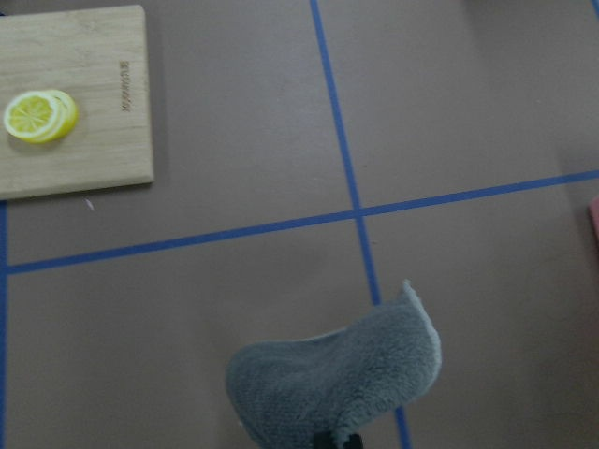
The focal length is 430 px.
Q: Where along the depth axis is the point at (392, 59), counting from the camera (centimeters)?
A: about 56.3 cm
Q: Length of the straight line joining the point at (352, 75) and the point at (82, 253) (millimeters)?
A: about 385 mm
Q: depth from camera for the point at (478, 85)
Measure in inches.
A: about 22.0 in
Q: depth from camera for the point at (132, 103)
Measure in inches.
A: about 20.0 in
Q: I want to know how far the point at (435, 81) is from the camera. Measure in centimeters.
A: about 55.8 cm
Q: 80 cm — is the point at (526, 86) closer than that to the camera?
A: yes
